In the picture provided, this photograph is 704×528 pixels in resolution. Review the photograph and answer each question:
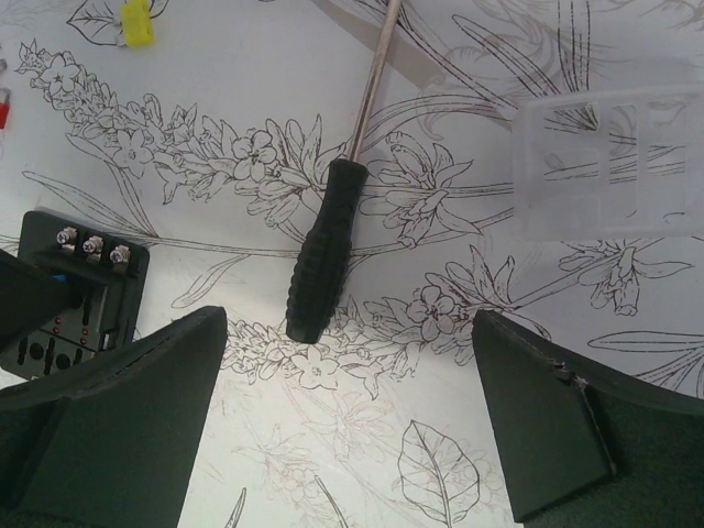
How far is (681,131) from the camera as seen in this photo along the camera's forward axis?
152 millimetres

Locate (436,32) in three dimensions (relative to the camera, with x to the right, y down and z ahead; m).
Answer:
(0.031, -0.091, 0.167)

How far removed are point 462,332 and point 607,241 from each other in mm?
64

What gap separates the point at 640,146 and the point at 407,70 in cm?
9.1

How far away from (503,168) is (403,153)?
39 millimetres

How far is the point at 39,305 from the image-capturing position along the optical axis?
6.65 inches

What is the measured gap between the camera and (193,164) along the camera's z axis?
19.4cm

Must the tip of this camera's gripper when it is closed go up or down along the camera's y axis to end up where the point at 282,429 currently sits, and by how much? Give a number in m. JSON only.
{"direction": "down", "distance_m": 0.056}

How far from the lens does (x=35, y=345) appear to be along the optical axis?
0.198m

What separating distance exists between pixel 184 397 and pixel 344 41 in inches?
5.77

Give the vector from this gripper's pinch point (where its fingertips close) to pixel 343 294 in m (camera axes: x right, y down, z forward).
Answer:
(0.001, -0.006, 0.035)

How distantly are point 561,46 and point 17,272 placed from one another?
0.216 metres

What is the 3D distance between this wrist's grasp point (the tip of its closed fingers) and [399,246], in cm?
4.5

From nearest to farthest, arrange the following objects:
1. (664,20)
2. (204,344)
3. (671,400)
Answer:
1. (671,400)
2. (204,344)
3. (664,20)

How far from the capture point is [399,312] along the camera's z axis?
0.180 metres

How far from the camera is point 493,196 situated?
0.550 ft

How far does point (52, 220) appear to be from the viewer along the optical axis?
0.206 m

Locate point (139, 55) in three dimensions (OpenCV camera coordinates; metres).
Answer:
(-0.099, -0.096, 0.196)

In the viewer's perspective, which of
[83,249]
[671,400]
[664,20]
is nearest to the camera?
[671,400]

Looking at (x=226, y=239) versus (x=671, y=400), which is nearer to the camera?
(x=671, y=400)

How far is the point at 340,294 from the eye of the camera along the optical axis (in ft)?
0.587

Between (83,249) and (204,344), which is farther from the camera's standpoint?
(83,249)

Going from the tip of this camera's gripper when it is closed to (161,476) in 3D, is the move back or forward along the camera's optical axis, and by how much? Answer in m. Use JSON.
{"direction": "back", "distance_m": 0.051}

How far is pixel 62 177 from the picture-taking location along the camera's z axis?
0.210m

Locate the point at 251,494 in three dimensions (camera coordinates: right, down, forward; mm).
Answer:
(-49, 108, 202)

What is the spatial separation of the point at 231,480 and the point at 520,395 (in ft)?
0.504
